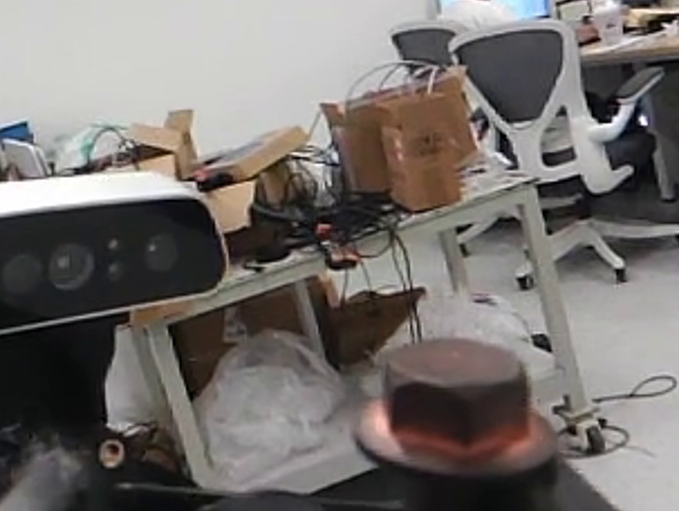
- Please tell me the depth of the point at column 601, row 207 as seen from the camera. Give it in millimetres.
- About 4540 millimetres
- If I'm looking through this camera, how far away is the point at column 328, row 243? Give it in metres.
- About 2.465 metres
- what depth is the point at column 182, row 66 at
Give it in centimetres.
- About 406.9 centimetres
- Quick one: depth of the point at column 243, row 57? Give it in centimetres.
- About 417.3 centimetres
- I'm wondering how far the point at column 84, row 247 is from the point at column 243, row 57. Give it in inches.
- About 160.3 inches
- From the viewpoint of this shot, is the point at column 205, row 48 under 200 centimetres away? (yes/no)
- No
